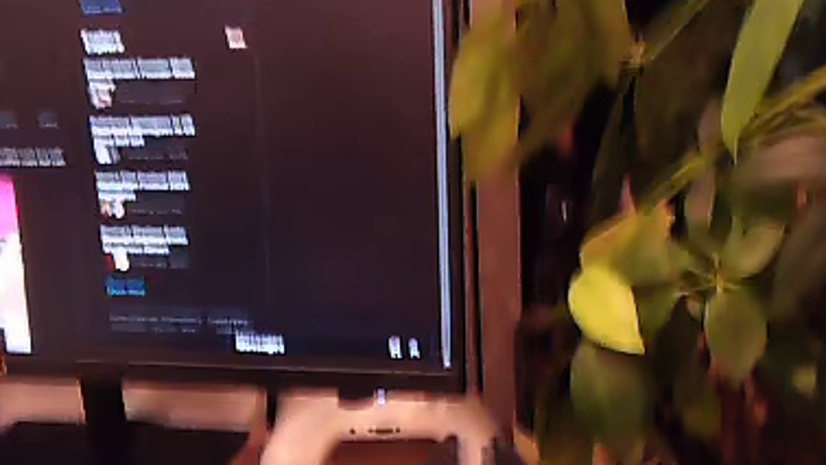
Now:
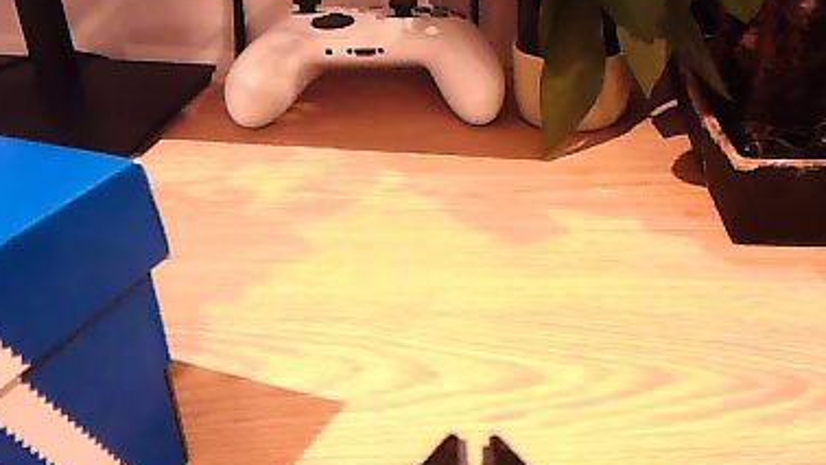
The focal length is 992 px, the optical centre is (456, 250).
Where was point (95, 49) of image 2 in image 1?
[143, 416]
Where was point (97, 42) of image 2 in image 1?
[145, 409]
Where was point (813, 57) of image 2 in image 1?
[769, 457]
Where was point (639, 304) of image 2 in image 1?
out of view
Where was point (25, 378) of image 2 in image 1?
out of view
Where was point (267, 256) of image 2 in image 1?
out of view
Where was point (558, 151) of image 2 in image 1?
out of view
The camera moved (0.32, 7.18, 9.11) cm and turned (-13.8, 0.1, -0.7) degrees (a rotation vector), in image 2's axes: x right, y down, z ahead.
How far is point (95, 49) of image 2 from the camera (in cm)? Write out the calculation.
Same point in image 1: (143, 416)
Lens distortion: small
Without the rotation = (143, 416) rotated by (13.8, -0.1, 0.7) degrees = (144, 172)
Shift in y = 172 − 49 = 123 px
Pixels from centre = 172 − 250 = -78 px
Depth = (focal length × move down − pixels from centre × move ahead) ÷ shift = (992 × 7.18 − (-78) × 9.11) ÷ 123 = (7122.56 − (-710.58)) ÷ 123 = 7833.14 ÷ 123 = 63.7 cm
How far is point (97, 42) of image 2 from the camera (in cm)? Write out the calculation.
Same point in image 1: (145, 409)
Lens distortion: small
Without the rotation = (145, 409) rotated by (13.8, -0.1, 0.7) degrees = (145, 165)
Shift in y = 165 − 42 = 123 px
Pixels from centre = 165 − 250 = -85 px
Depth = (focal length × move down − pixels from centre × move ahead) ÷ shift = (992 × 7.18 − (-85) × 9.11) ÷ 123 = (7122.56 − (-774.35)) ÷ 123 = 7896.91 ÷ 123 = 64.2 cm
